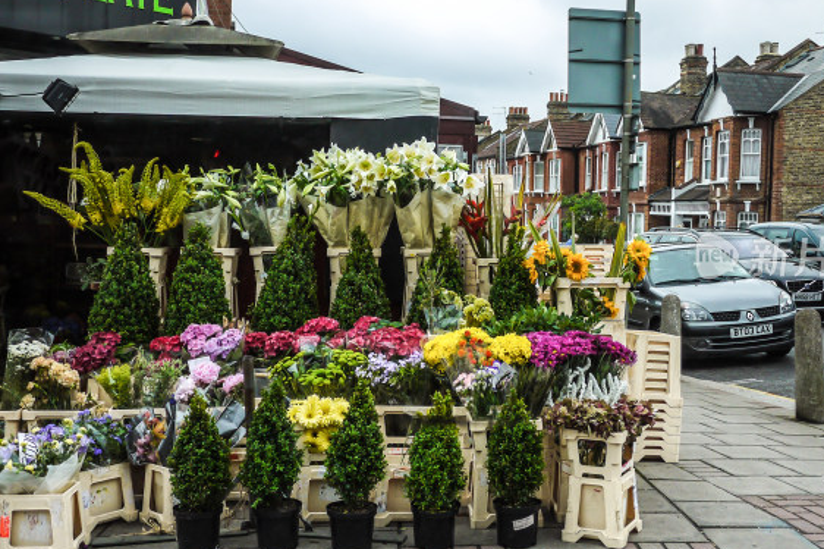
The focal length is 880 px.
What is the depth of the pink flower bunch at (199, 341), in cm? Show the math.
Opposite edges: (218, 324), (191, 357)
True size: about 24.3 cm
Size in pixels = sqrt((218 - 191)^2 + (357 - 324)^2) = 43 px
Depth = focal length * true size / size in pixels = 880 * 24.3 / 43 = 497.3 cm
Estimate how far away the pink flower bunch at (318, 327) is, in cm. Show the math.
Opposite edges: (295, 330), (340, 330)
True size: about 27.0 cm
Size in pixels = 340 - 295 = 45 px
Depth = focal length * true size / size in pixels = 880 * 27.0 / 45 = 528.0 cm
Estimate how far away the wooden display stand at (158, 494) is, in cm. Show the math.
Opposite edges: (156, 464), (156, 531)
True size: about 33.9 cm
Size in pixels = 531 - 464 = 67 px
Depth = focal length * true size / size in pixels = 880 * 33.9 / 67 = 445.3 cm
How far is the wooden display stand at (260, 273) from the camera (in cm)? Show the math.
Opposite edges: (274, 246), (255, 299)
True size: about 37.4 cm
Size in pixels = sqrt((274 - 255)^2 + (299 - 246)^2) = 56 px
Depth = focal length * true size / size in pixels = 880 * 37.4 / 56 = 587.7 cm
